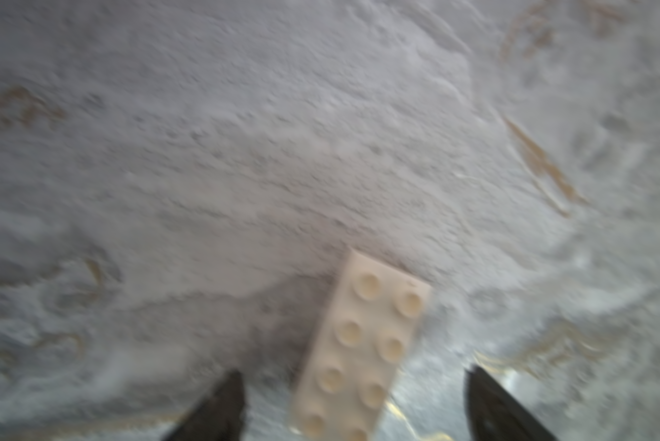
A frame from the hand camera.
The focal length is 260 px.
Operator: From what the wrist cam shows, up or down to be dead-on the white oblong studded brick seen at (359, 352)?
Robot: up
